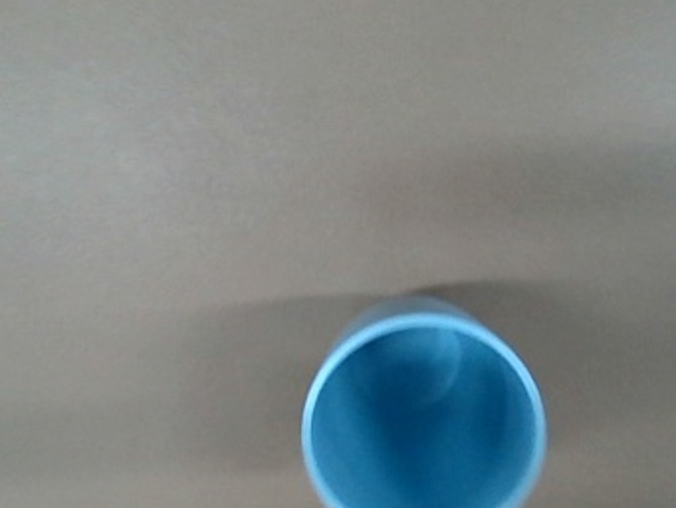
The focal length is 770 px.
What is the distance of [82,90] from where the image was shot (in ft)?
1.077

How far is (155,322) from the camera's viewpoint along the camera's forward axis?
338 millimetres

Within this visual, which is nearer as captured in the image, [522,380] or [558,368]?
[522,380]

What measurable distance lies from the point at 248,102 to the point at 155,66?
0.041m

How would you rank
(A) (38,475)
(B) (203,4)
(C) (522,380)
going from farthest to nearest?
(A) (38,475) → (B) (203,4) → (C) (522,380)

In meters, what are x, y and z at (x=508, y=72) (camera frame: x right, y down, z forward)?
(0.071, -0.075, 0.325)

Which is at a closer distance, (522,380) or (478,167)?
(522,380)

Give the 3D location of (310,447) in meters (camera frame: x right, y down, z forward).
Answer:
(-0.008, 0.059, 0.232)

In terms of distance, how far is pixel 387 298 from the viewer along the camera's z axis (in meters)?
0.333

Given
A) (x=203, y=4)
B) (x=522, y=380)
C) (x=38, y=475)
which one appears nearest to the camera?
(x=522, y=380)

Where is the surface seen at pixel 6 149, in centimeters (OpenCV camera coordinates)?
(-13.9, -4.3, 33.1)

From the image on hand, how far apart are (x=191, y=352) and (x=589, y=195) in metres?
0.186

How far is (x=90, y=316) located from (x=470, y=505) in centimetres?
18.5

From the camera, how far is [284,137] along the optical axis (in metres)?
0.329

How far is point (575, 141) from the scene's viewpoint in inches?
12.88

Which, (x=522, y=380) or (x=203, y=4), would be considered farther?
(x=203, y=4)

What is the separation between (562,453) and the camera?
34.2 cm

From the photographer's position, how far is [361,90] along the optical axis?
0.326 metres

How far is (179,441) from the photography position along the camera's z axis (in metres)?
0.344

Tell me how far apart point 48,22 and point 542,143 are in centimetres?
21.0

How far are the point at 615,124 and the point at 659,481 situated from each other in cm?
16.3

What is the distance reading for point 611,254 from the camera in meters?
0.332

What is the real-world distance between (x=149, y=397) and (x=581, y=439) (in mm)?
196
